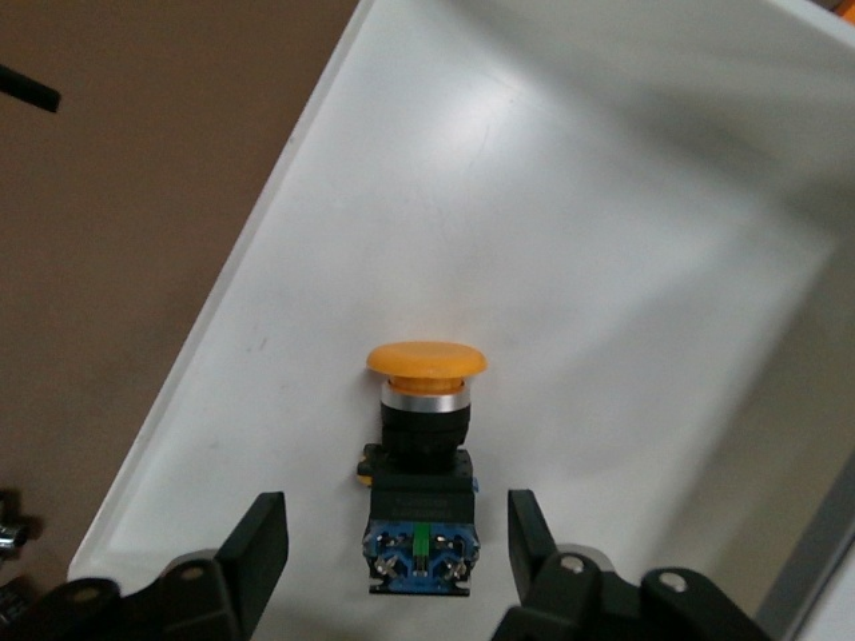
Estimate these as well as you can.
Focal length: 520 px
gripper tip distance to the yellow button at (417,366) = 1.8 inches
